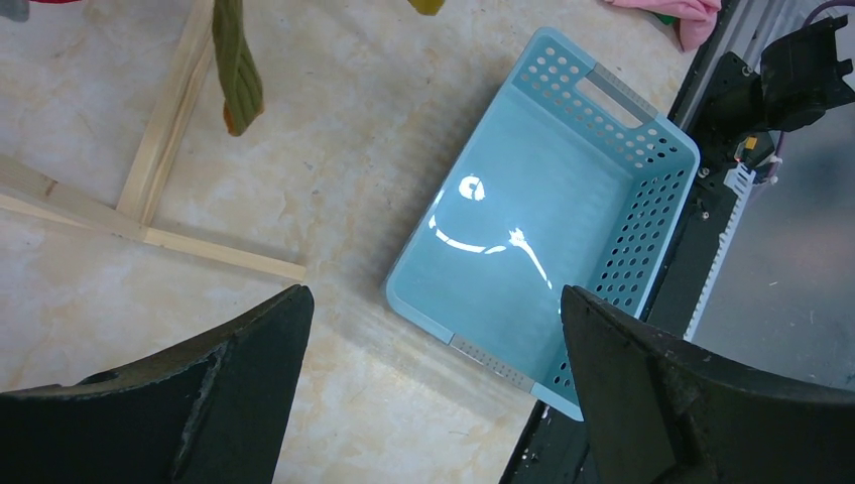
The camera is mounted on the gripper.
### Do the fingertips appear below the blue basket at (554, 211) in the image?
Yes.

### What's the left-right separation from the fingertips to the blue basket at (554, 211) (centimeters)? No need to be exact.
I'd say 13cm right.

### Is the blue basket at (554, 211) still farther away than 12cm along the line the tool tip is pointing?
yes

